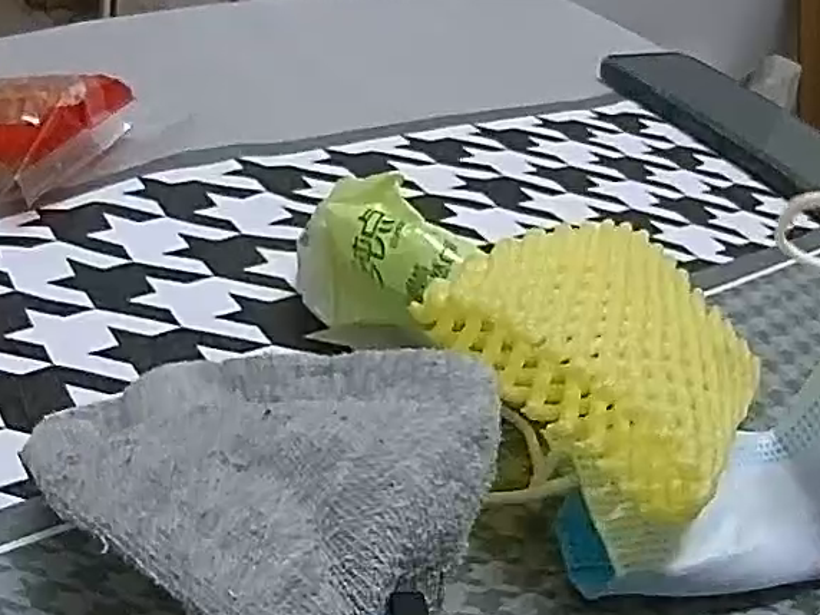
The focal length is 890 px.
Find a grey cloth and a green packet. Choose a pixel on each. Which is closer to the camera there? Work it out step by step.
Grey cloth: pixel (275, 492), depth ≈ 12.1 cm
Green packet: pixel (372, 253), depth ≈ 21.3 cm
Depths: 12.1 < 21.3
Closer: grey cloth
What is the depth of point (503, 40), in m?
0.436
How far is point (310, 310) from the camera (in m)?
0.231
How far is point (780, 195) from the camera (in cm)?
34.2
